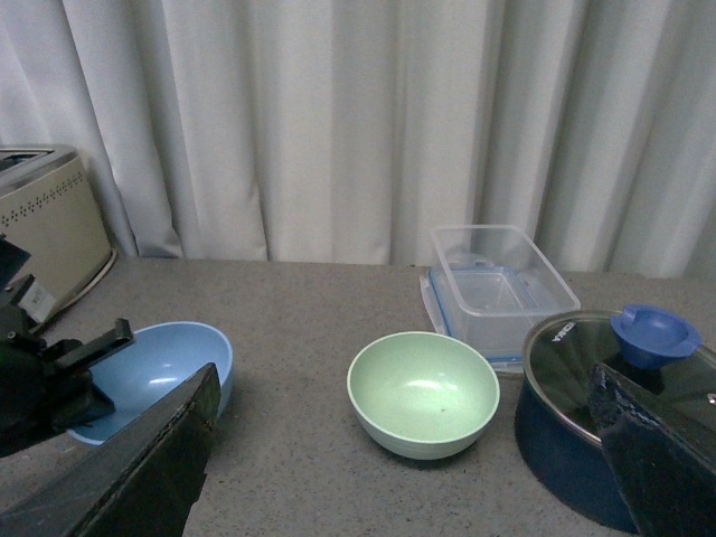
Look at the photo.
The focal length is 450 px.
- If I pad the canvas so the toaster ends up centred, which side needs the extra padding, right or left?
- left
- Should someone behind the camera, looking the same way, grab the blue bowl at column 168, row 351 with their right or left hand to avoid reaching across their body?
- left
